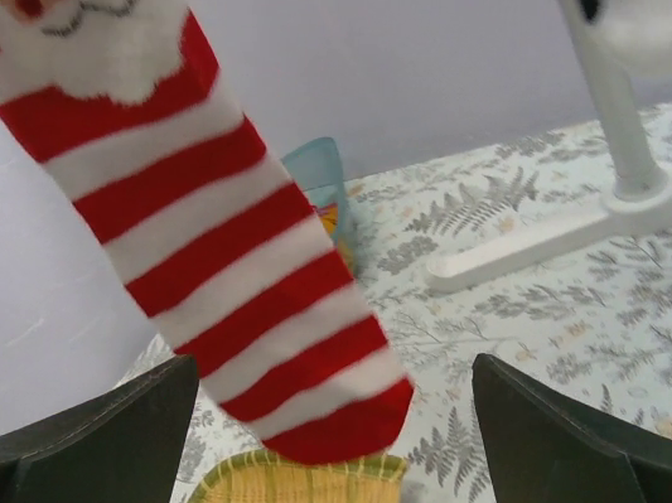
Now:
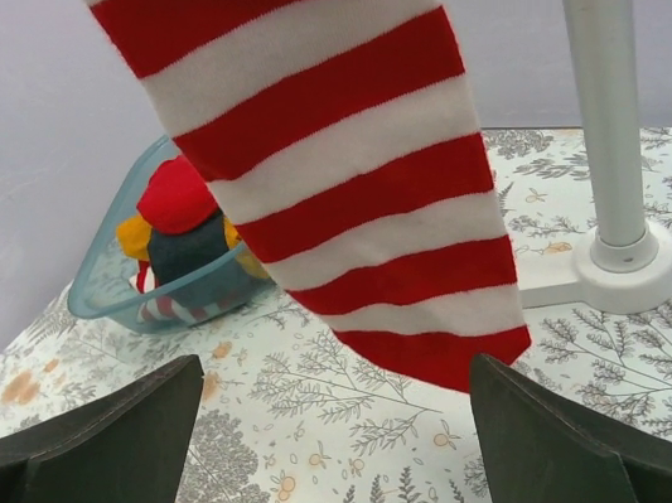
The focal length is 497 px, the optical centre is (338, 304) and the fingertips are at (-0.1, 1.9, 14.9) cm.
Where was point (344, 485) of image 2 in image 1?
[447, 409]
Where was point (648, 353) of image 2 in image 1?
out of view
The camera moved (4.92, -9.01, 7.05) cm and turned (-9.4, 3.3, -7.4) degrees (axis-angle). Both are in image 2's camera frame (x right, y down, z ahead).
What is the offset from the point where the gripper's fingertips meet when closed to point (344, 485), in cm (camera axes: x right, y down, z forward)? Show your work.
Match in image 1: (447, 409)
Lens distortion: small
Without the rotation = (447, 409) rotated by (9.4, -3.3, 7.4) degrees = (407, 336)
Disparity in y = 336 − 485 = -149 px
Pixels from centre = 336 − 304 = 32 px
Depth = (focal length × move down − pixels from centre × move ahead) ÷ disparity = (497 × (-9.01) − 32 × 7.05) ÷ (-149) = (-4477.97 − 225.6) ÷ (-149) = -4703.57 ÷ (-149) = 31.6 cm
Right of the camera = (x − centre x) × depth ÷ focal length = (344 − 338) × 31.6 ÷ 497 = 0.4 cm
Down from the camera = (y − centre y) × depth ÷ focal length = (485 − 304) × 31.6 ÷ 497 = 11.5 cm
Offset = (right, down, depth) − fingertips = (0.4, 11.5, 31.6) − (-0.1, 1.9, 14.9) = (0.5, 9.6, 16.7) cm
Between the fingers? no
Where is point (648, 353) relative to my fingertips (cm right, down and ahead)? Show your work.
Match in image 1: out of view, so can't triangulate
Estimated depth ≈ 27.9 cm
Right of the camera ≈ 17.6 cm
Down from the camera ≈ 2.8 cm
Offset = (right, down, depth) − fingertips = (17.6, 2.8, 27.9) − (-0.1, 1.9, 14.9) = (17.7, 0.9, 13.0) cm
Between the fingers? no
